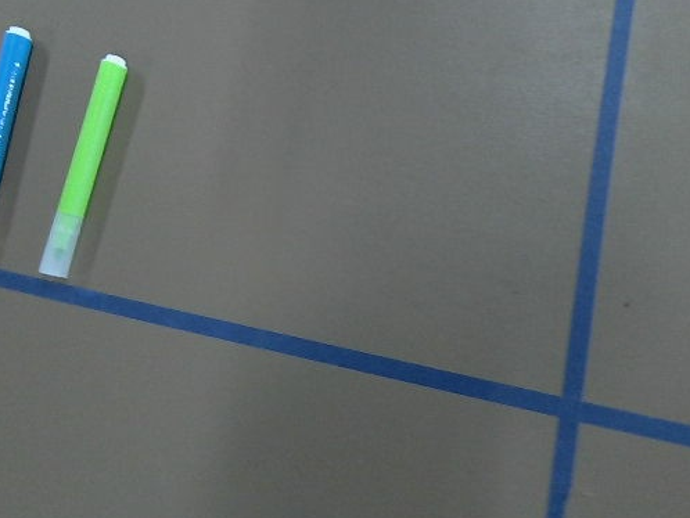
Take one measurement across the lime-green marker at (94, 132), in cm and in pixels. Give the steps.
Real size ≈ 13.4 cm
Edge pixels: (52, 274), (117, 55)
Size in pixels = √((117 - 52)² + (274 - 55)²) = 228 px
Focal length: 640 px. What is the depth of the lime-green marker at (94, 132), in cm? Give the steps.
Distance = focal length × real size / size in pixels = 640 × 13.4 / 228 = 37.6 cm
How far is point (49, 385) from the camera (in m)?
0.358
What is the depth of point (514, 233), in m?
0.343
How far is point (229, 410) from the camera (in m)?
0.343
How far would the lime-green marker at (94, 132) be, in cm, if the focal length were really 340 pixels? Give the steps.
Distance = focal length × real size / size in pixels = 340 × 13.4 / 228 = 20.0 cm
